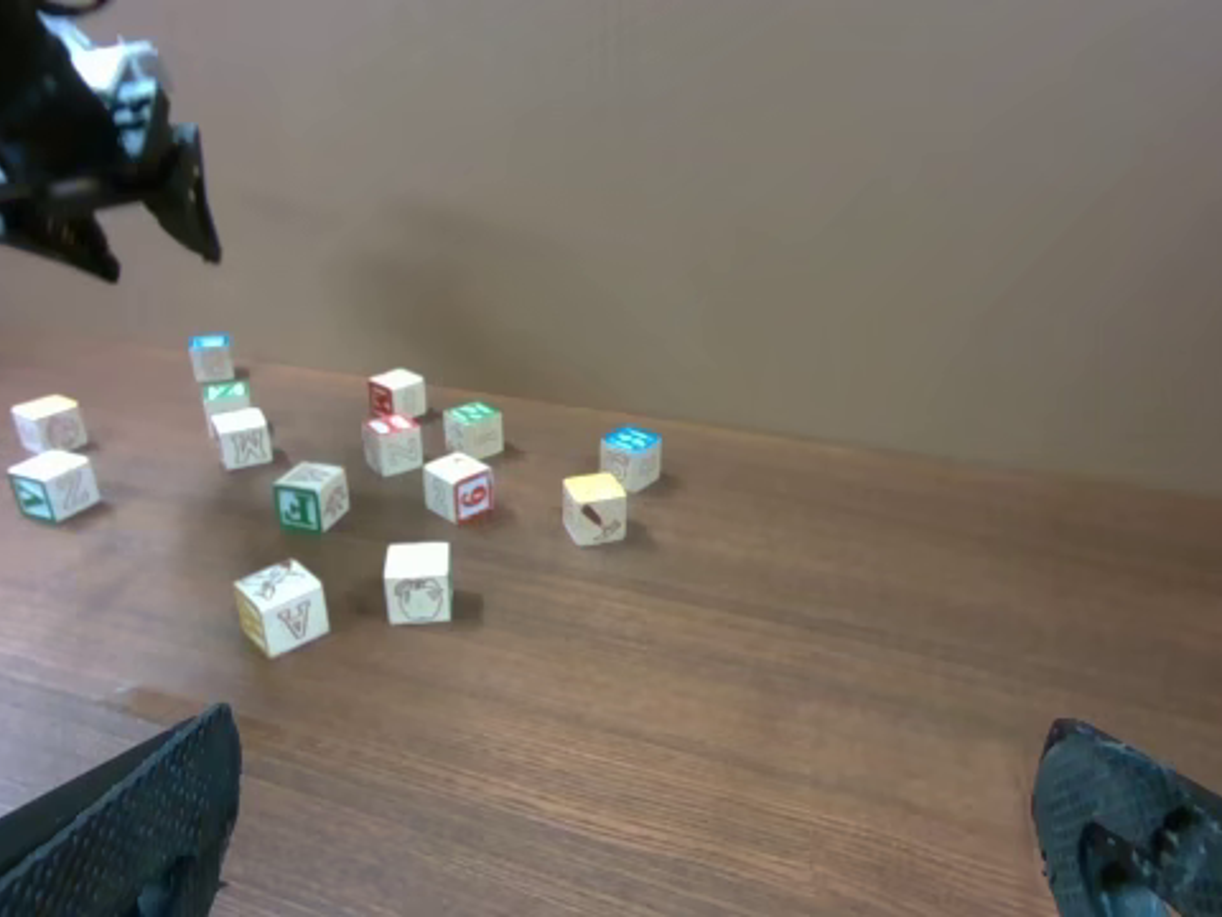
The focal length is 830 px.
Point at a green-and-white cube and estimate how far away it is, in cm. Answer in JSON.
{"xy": [309, 492], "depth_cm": 47.4}
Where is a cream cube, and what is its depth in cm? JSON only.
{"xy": [281, 589], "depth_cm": 38.2}
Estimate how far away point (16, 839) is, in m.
0.064
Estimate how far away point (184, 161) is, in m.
0.443
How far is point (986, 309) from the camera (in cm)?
56.0
